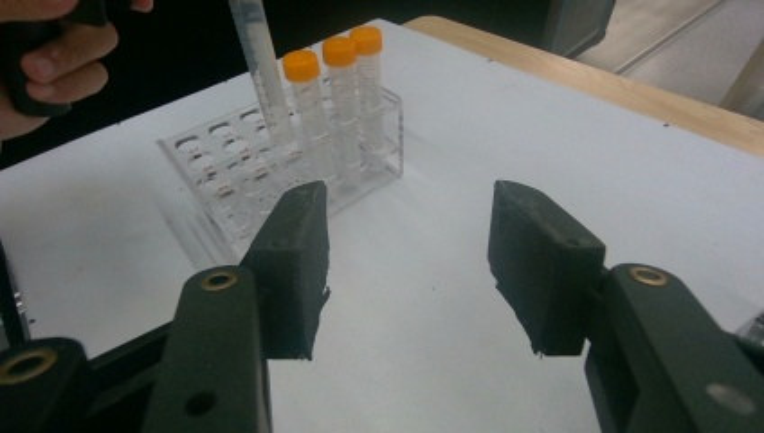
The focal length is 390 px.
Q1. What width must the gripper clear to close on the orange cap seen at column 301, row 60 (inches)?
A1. It's about 0.7 in across.

